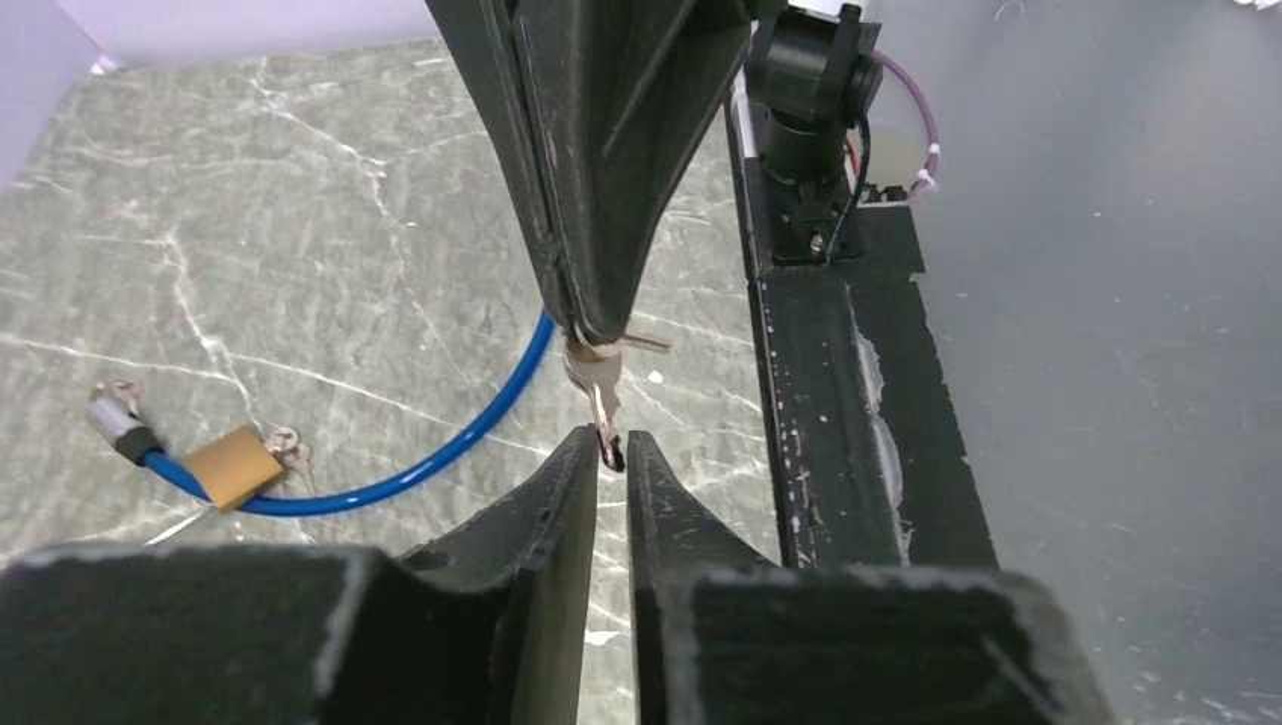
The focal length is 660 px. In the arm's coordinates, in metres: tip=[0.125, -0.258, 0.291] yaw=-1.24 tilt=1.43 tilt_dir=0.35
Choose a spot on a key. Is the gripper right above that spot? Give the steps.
Key: pixel (594, 370)
Spot straight below the gripper: (682, 634)
Gap right in the image ≈ -0.004 m
Gap up in the image ≈ 0.014 m
Image right, in the arm's axes = (cos(yaw), sin(yaw)) = (cos(-1.24), sin(-1.24)) = (0.325, -0.946)
Image up, in the arm's axes = (-sin(yaw), cos(yaw)) = (0.946, 0.325)
Move = gap right × image right + gap up × image up = -0.004 × (0.325, -0.946) + 0.014 × (0.946, 0.325) = (0.012, 0.008) m
Goal = tip + move = (0.125, -0.258) + (0.012, 0.008) = (0.137, -0.250) m
Distance to move = √(0.012² + 0.008²) = 0.014 m
Lined up (within 0.02 m)? 0.014 < 0.02, so yes
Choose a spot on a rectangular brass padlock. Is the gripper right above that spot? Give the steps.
Rectangular brass padlock: pixel (233, 467)
Spot straight below the gripper: (682, 634)
Gap right in the image ≈ -0.305 m
Gap up in the image ≈ 0.105 m
Image right, in the arm's axes = (cos(yaw), sin(yaw)) = (cos(-1.24), sin(-1.24)) = (0.325, -0.946)
Image up, in the arm's axes = (-sin(yaw), cos(yaw)) = (0.946, 0.325)
Move = gap right × image right + gap up × image up = -0.305 × (0.325, -0.946) + 0.105 × (0.946, 0.325) = (0.000, 0.323) m
Goal = tip + move = (0.125, -0.258) + (0.000, 0.323) = (0.125, 0.065) m
Distance to move = √(0.000² + 0.323²) = 0.323 m
Lined up (within 0.02 m)? 0.323 ≥ 0.02, so no
